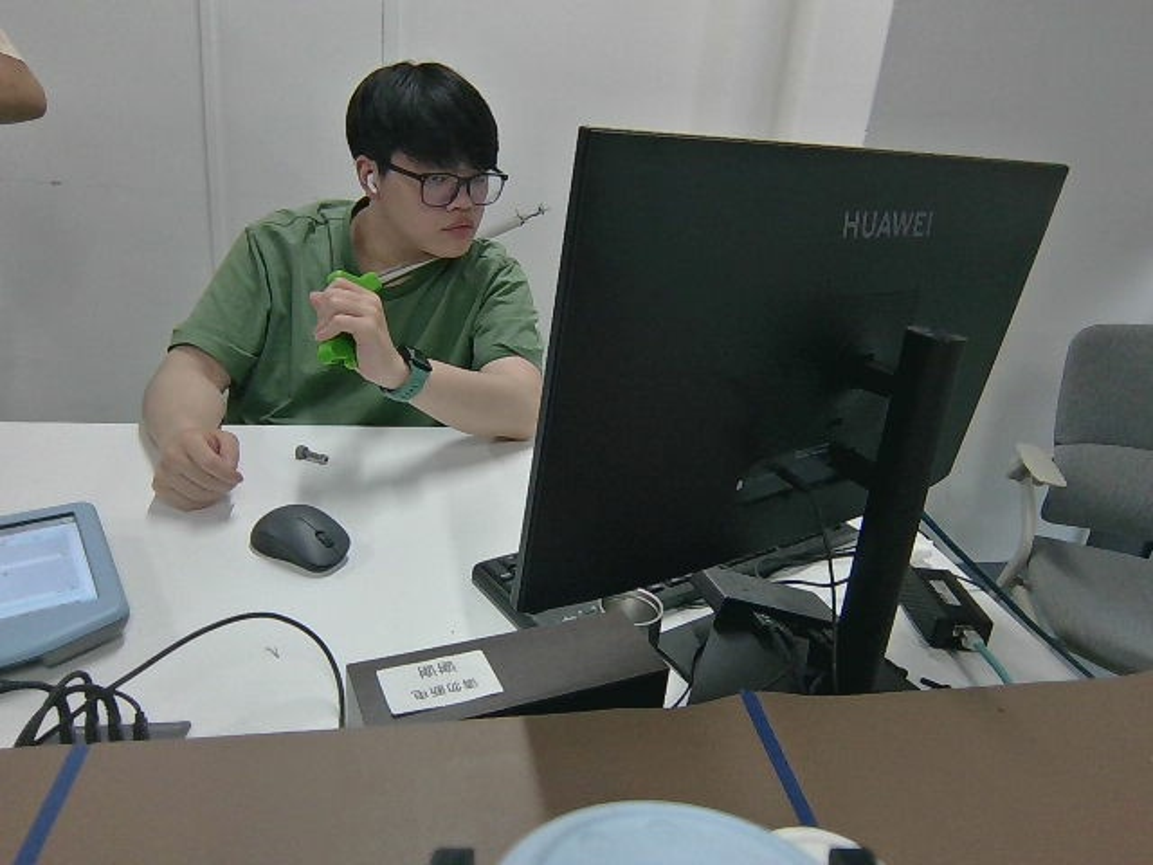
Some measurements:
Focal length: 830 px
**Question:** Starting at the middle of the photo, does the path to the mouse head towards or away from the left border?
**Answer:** Towards

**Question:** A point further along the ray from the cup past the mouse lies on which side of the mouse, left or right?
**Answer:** Left

